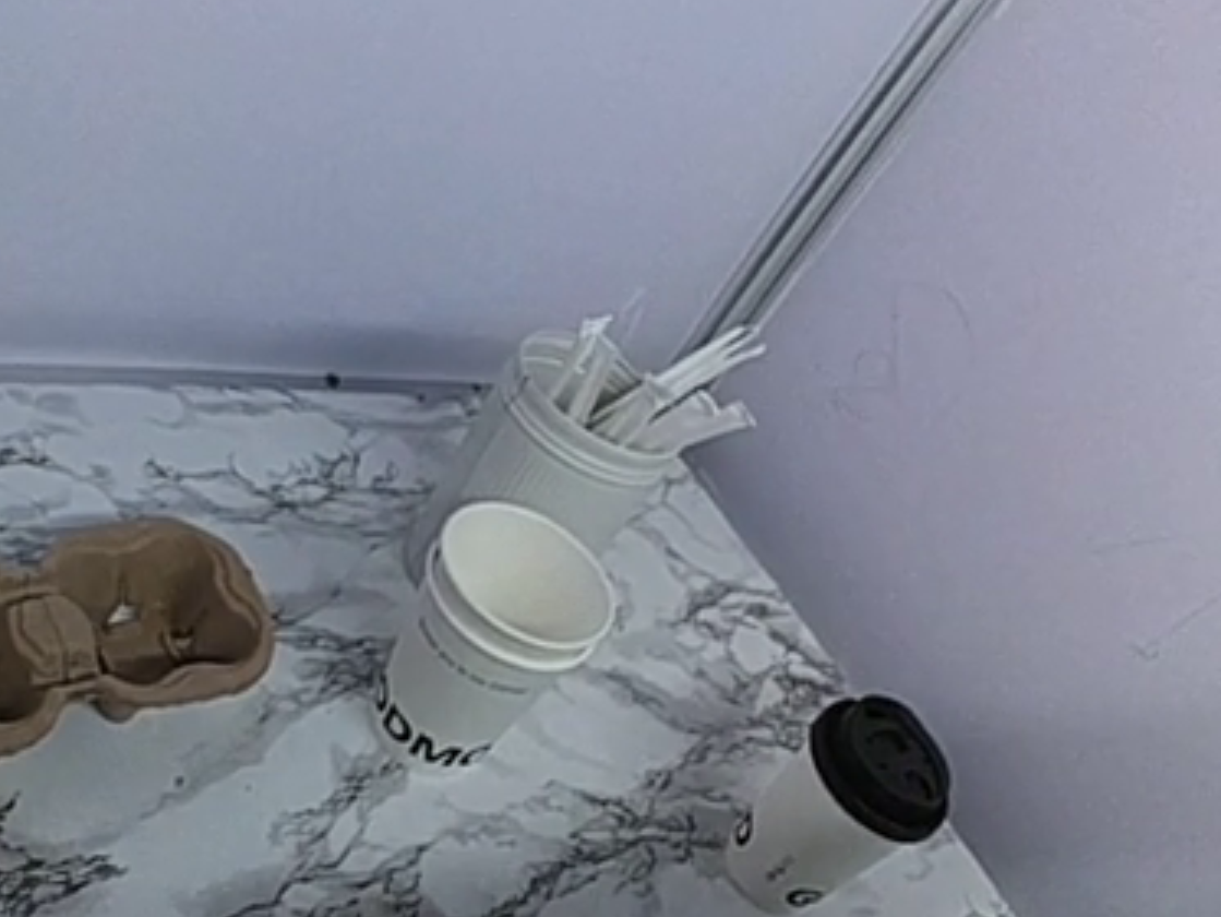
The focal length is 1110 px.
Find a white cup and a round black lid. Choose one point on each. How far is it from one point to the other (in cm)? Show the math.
White cup: pixel (518, 604), depth: about 49.5 cm
Round black lid: pixel (882, 767), depth: about 55.6 cm
Offset in the image plane: about 20.0 cm
Depth offset = 55.6 - 49.5 = 6.1 cm
Total distance = sqrt(offset in the image plane^2 + depth offset^2) = sqrt(20.0^2 + 6.1^2) = 20.9 cm
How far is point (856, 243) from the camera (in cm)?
88.4
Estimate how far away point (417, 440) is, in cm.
75.1
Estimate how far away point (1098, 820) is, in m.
0.76
